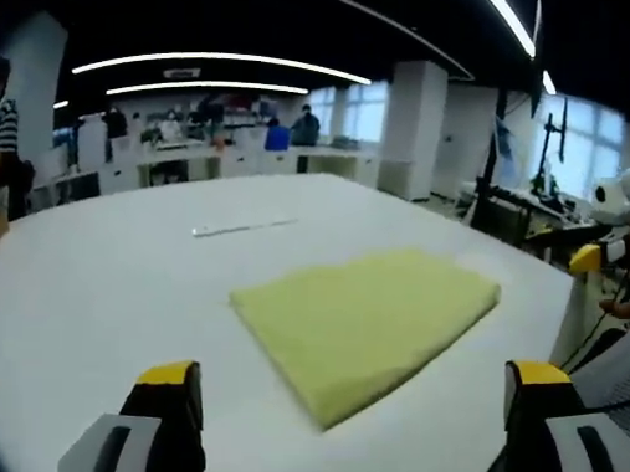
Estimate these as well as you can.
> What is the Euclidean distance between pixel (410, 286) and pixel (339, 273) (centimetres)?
11.5 cm
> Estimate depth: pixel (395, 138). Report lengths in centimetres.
414.8 cm
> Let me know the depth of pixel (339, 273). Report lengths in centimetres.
41.2 cm
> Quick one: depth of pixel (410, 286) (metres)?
0.390 m
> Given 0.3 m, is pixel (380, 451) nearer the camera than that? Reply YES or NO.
YES
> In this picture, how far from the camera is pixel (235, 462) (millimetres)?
136 mm
